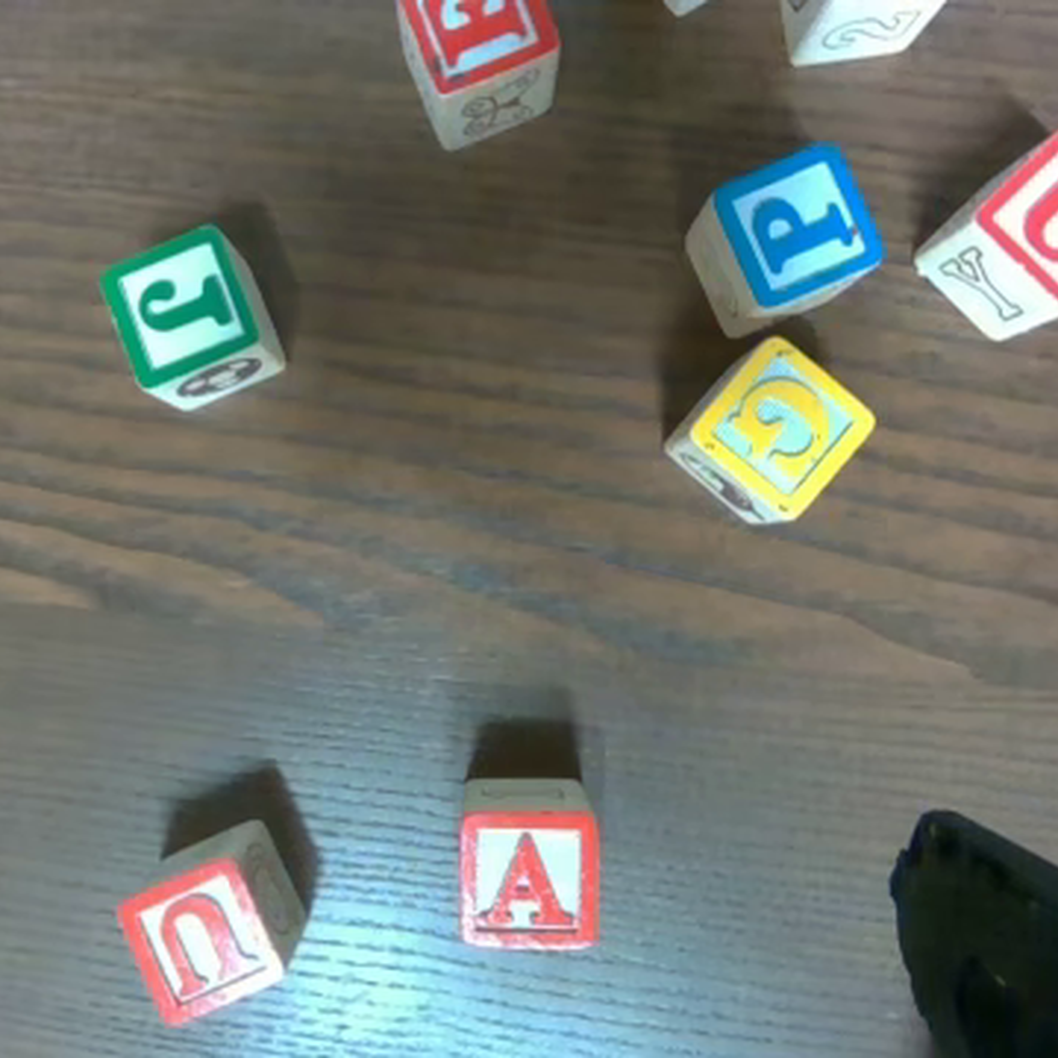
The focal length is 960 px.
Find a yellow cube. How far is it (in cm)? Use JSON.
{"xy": [771, 427], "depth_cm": 20.7}
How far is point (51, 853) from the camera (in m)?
0.24
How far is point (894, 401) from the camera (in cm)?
23.5
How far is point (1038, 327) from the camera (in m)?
0.23
